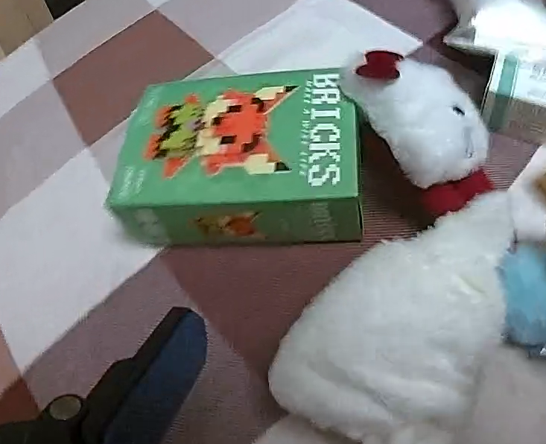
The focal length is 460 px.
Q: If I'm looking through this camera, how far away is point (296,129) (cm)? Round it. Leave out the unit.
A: 19
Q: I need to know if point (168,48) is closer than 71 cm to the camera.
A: Yes.
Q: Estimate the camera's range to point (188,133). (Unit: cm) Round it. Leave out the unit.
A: 20
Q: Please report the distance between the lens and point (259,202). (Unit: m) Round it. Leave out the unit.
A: 0.18
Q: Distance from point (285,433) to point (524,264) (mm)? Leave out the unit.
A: 119
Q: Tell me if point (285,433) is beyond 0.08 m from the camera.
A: Yes.
